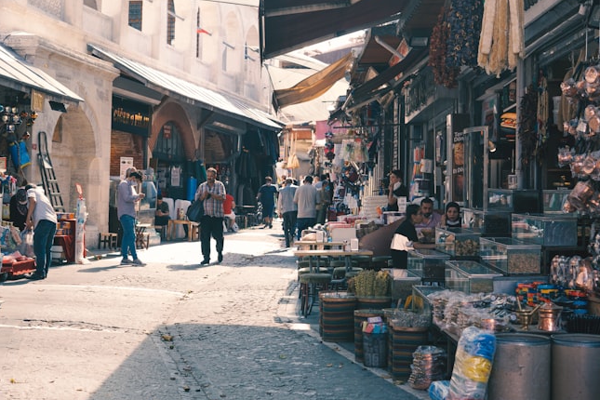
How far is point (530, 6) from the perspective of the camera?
8011 mm

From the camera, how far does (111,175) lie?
22886mm

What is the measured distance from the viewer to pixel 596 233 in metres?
6.34

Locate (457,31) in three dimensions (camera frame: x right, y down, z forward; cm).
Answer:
(161, -173, 849)

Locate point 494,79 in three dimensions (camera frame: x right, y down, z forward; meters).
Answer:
(2.57, -1.59, 10.97)

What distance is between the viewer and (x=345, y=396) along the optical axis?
6.38 meters

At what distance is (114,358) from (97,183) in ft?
44.3

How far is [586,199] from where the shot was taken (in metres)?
6.44

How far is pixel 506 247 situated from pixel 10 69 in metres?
10.3

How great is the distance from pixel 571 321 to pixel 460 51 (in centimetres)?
361

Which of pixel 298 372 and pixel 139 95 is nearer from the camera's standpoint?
pixel 298 372

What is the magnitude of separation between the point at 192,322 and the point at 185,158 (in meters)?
19.0

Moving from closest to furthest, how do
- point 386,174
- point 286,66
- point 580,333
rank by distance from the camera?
point 580,333, point 386,174, point 286,66

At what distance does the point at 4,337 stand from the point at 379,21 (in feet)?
21.2

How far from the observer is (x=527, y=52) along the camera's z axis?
345 inches

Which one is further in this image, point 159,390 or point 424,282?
point 424,282

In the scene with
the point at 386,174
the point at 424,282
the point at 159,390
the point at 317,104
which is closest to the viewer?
the point at 159,390

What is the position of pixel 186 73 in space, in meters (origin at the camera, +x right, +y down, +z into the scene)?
(-3.89, -4.32, 28.07)

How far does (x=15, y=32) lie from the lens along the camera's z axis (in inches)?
663

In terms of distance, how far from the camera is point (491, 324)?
560 cm

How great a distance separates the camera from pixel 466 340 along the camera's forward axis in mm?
5281

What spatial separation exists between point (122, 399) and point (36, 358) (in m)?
1.54
